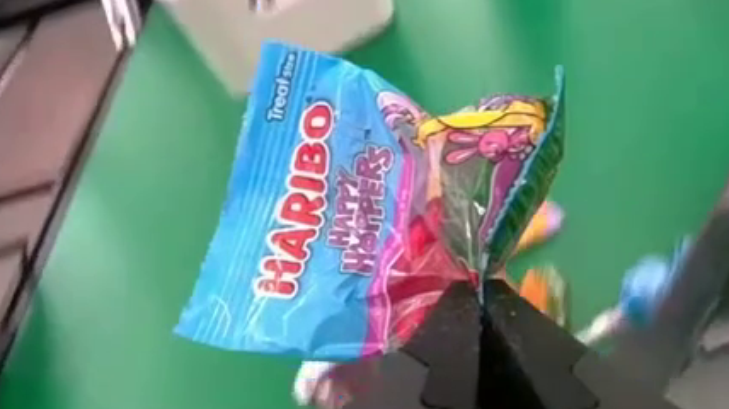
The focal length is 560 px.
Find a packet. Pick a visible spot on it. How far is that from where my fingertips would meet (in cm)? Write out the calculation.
Where the fingertips would meet: at (475, 314), depth ≈ 10.9 cm
Packet: at (387, 195), depth ≈ 12.2 cm
Ahead = object depth - fingertip depth = 12.2 - 10.9 = 1.3 cm
Right of the fingertips ≈ -1.8 cm
Down from the fingertips ≈ -2.4 cm
Distance = √(ahead² + right² + down²) = √(1.3² + (-1.8)² + (-2.4)²) = 3.3 cm
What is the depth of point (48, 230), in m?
0.326
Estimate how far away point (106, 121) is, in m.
0.390
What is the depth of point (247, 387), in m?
0.224
